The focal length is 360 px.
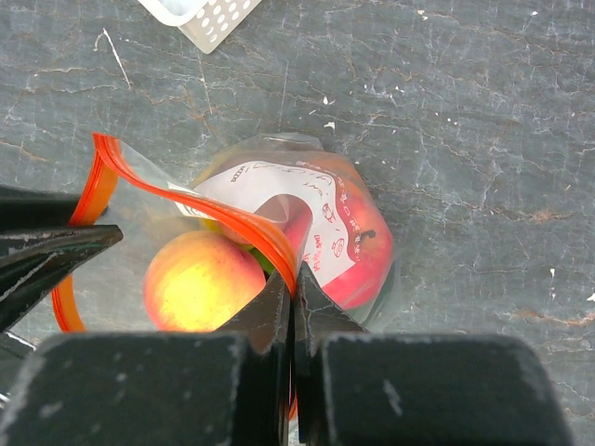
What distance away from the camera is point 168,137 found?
14.59 inches

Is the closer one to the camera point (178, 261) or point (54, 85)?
point (178, 261)

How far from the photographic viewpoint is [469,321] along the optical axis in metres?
0.365

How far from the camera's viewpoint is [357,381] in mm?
32

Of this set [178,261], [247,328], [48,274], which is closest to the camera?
[247,328]

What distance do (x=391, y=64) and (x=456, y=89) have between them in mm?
69

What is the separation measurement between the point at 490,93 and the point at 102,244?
0.367m

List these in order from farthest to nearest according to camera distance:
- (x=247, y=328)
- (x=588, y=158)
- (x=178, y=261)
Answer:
(x=588, y=158), (x=178, y=261), (x=247, y=328)

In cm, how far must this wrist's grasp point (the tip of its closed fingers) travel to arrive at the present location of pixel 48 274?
12.7

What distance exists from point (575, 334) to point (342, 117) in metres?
0.321

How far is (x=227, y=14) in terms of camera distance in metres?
0.329

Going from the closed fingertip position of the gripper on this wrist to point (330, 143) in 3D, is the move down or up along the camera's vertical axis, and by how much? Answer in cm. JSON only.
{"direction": "up", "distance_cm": 9.8}

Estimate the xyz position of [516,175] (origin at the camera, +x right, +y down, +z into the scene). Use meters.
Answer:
(0.219, -0.049, 0.359)

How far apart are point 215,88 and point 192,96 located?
2.4 cm

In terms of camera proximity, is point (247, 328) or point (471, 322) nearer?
point (247, 328)

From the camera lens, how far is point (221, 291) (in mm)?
217

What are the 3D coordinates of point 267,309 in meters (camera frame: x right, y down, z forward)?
(-0.008, 0.022, 0.094)

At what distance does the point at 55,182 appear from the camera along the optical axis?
0.376 meters

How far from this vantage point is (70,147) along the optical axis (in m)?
0.375

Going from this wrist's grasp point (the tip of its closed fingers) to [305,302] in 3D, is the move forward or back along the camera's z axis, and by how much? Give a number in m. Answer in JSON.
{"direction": "back", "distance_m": 0.050}

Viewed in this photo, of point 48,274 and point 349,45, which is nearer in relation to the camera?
point 48,274

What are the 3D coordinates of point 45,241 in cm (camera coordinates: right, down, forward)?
(-11.3, 0.8, 16.2)

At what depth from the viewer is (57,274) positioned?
18.5 centimetres

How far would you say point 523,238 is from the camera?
36.1 cm

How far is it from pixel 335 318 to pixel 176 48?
369 mm

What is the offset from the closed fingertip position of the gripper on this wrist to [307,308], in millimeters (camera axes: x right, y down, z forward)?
(4, 5, -55)

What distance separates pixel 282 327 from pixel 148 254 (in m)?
0.328
